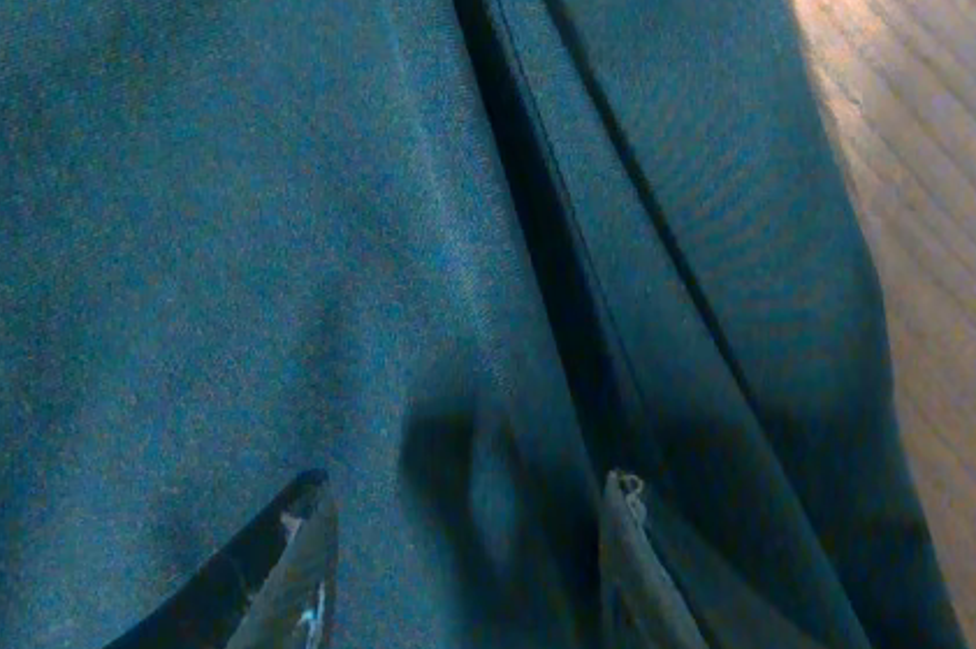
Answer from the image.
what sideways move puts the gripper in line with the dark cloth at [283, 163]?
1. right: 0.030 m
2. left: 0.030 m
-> 2
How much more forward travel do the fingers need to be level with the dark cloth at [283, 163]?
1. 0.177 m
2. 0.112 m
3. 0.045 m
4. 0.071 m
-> 3
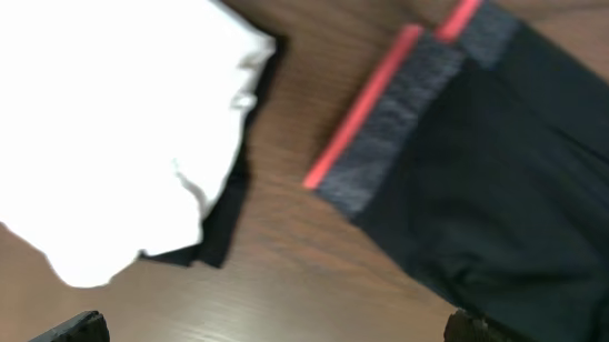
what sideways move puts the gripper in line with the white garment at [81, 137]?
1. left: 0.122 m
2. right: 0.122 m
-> 1
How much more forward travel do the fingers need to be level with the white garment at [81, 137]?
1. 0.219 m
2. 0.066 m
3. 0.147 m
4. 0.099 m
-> 3
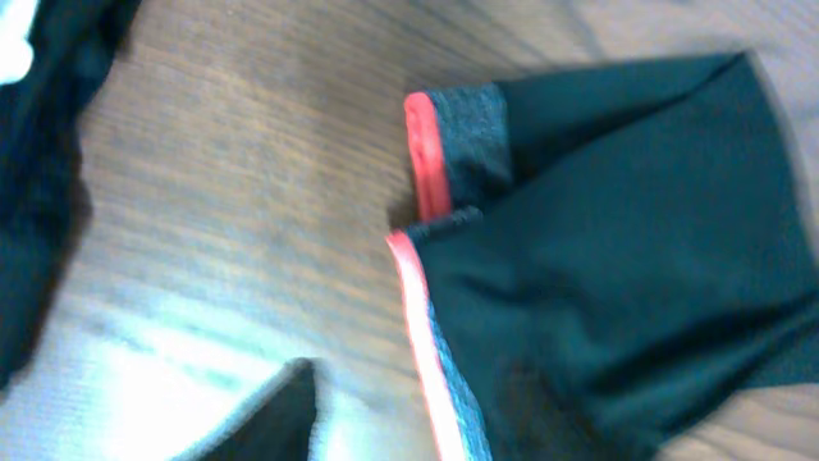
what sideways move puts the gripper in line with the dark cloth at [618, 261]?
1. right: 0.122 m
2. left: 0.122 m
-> 1
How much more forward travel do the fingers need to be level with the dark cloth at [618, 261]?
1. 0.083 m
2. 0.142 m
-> 2
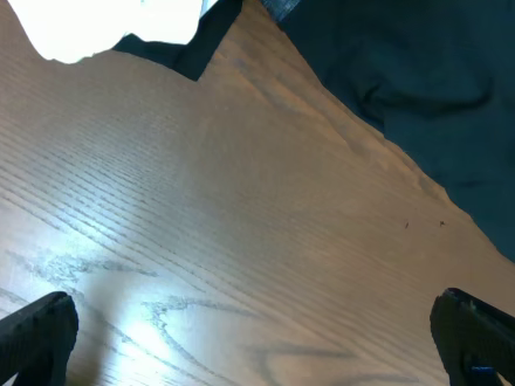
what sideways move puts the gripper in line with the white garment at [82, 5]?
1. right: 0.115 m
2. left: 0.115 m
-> 2
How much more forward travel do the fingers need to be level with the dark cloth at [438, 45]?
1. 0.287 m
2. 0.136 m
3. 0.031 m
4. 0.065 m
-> 1
